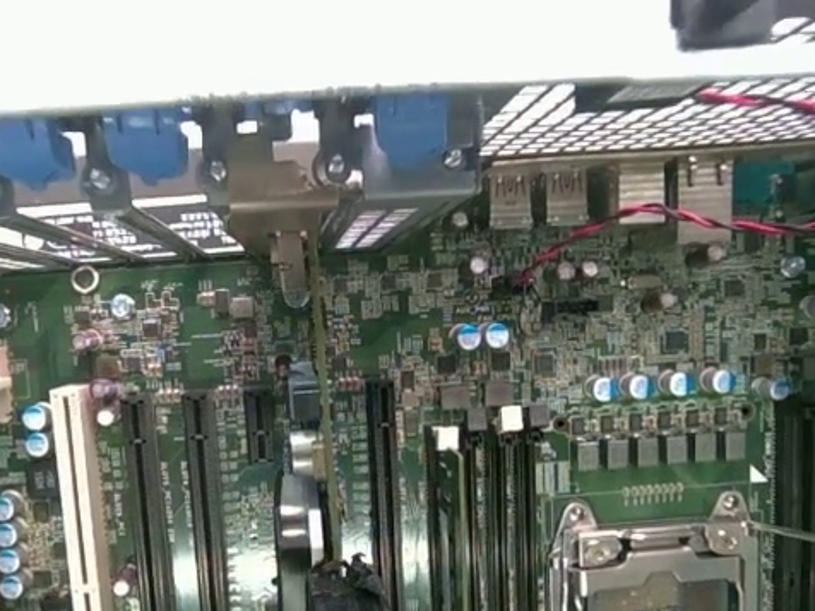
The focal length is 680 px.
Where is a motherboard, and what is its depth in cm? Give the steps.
Location: (541, 450)
Opposite edges: (10, 416), (777, 461)
Span in pixels = sqrt((777 - 10)**2 + (461 - 416)**2) = 768 px
True span ~ 26.7 cm
Depth = focal length * true span / span in pixels = 680 * 26.7 / 768 = 23.6 cm
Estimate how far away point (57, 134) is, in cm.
10.5
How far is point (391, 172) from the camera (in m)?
0.116
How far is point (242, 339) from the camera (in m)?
0.227
